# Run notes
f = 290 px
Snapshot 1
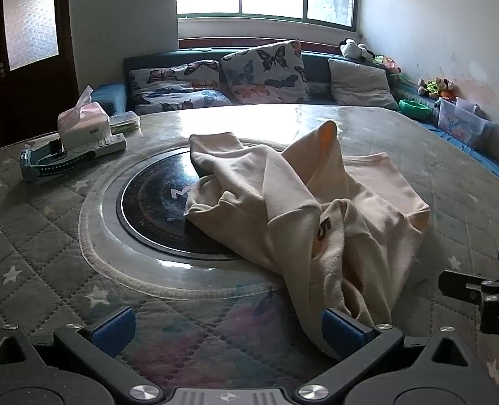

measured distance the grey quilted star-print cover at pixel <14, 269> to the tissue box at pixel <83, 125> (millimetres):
282
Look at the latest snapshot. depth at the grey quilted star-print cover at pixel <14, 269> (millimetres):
208
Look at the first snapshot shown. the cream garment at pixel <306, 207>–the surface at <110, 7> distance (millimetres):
2185
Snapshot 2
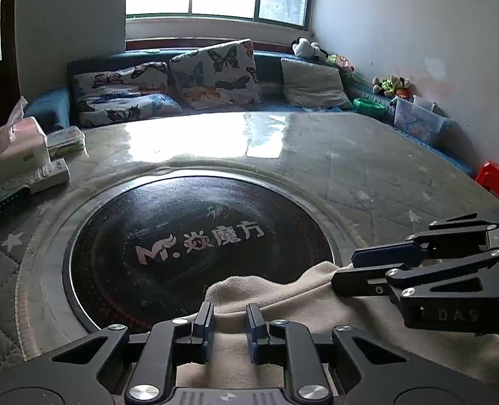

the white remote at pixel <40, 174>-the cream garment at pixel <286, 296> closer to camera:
cream garment
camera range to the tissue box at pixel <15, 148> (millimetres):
267
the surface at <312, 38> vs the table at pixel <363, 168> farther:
surface at <312, 38>
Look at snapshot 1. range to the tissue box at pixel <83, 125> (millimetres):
411
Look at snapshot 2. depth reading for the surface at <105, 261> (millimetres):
210
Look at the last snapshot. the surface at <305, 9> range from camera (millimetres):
2801
